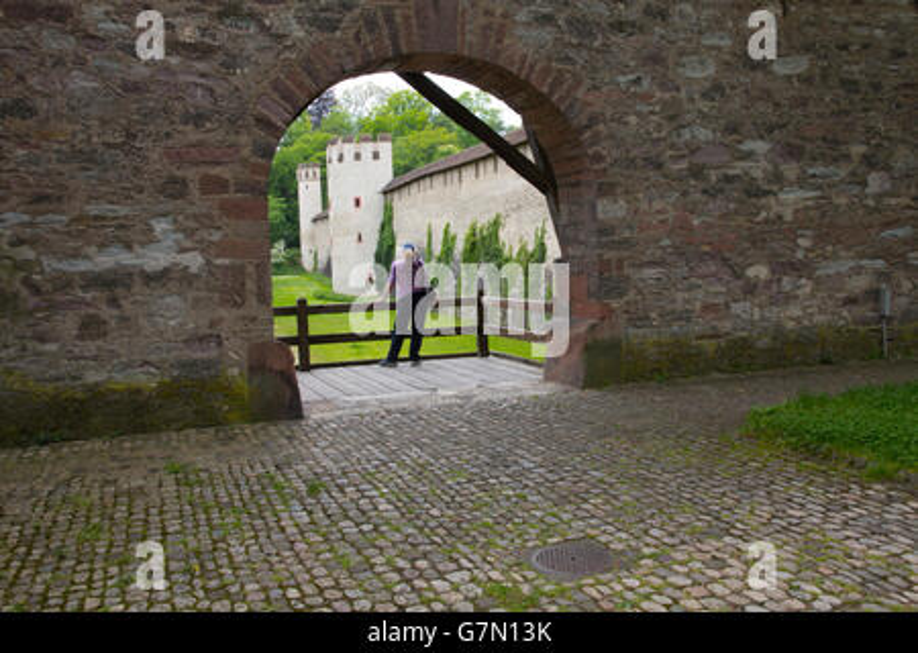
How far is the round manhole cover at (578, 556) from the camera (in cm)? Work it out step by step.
Endpoints: (532, 566), (613, 551)
True size: about 31.8 cm
Size in the image = sqrt((613 - 532)^2 + (566 - 551)^2) = 82 px
Focal length: about 790 px
Distance from the camera = focal length * true size / size in the image = 790 * 31.8 / 82 = 306.4 cm
